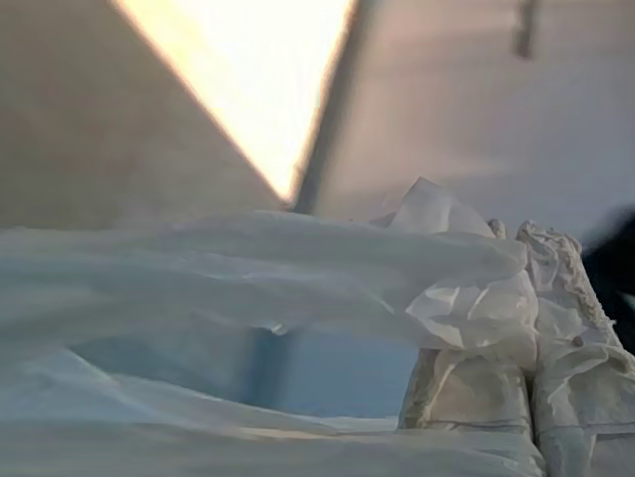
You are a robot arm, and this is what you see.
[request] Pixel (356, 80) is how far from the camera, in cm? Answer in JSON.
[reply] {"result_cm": 153}
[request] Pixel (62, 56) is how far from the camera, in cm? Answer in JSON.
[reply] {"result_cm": 94}
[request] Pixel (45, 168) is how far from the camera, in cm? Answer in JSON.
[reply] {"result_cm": 90}
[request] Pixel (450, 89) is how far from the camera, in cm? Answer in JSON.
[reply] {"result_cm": 138}
